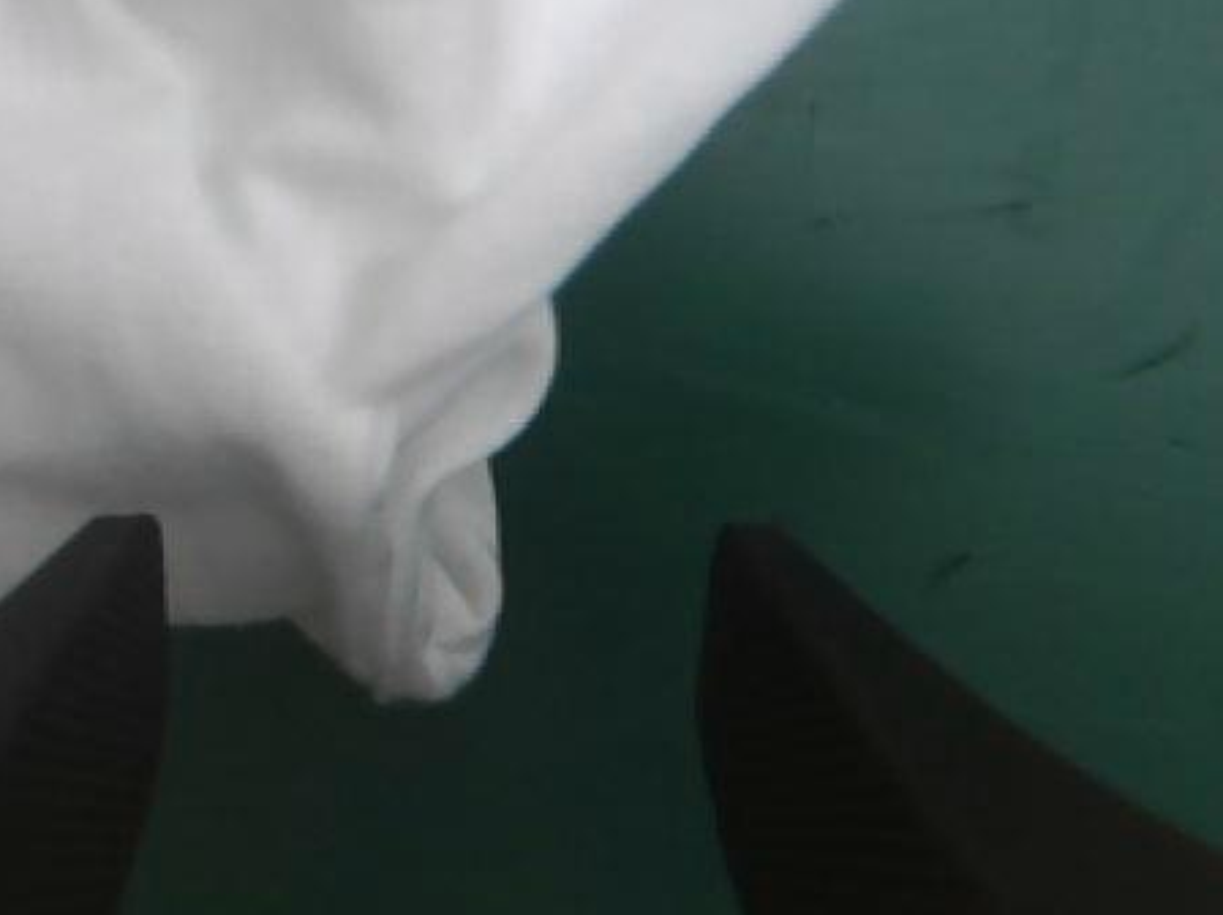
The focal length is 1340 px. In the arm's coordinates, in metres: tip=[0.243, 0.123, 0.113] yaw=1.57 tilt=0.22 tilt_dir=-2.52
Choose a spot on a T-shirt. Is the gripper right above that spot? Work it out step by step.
T-shirt: pixel (257, 137)
Going straight down, the gripper lands at: (450, 558)
Gap right in the picture ≈ -0.018 m
Gap up in the picture ≈ 0.042 m
Picture right, in the arm's axes = (cos(yaw), sin(yaw)) = (cos(1.57), sin(1.57)) = (0.001, 1.000)
Picture up, in the arm's axes = (-sin(yaw), cos(yaw)) = (-1.000, 0.001)
Move = gap right × picture right + gap up × picture up = -0.018 × (0.001, 1.000) + 0.042 × (-1.000, 0.001) = (-0.042, -0.018) m
New position = tip + move = (0.243, 0.123) + (-0.042, -0.018) = (0.201, 0.105) m
Distance to move = √((-0.042)² + (-0.018)²) = 0.046 m
Lined up (within 0.02 m)? 0.046 ≥ 0.02, so no
